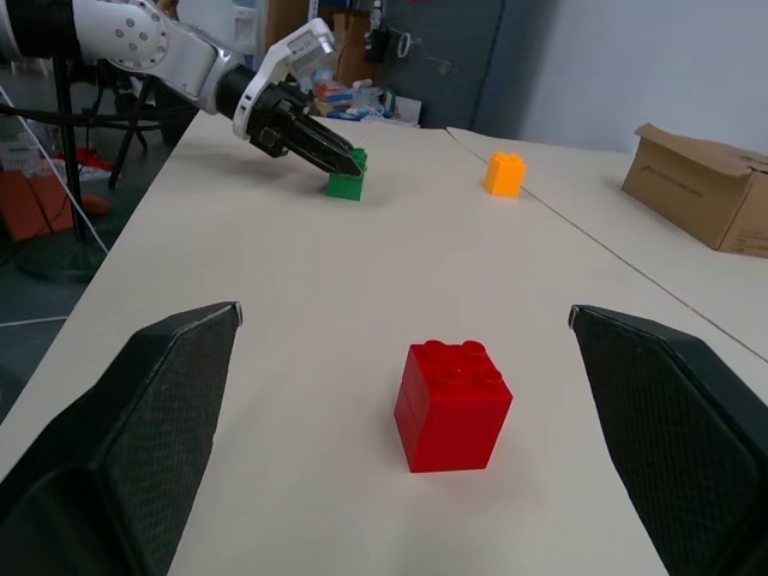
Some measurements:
Prompt: If I put my fingers on the left side of the orange-yellow cube at <505, 177>, from the camera's view, are they between the orange-yellow cube at <505, 177> and the green cube at <342, 186>?
Response: Yes

Prompt: Should a gripper that must stay clear of the green cube at <342, 186> avoid moving left from the orange-yellow cube at <505, 177>, as seen by the camera?
Response: Yes

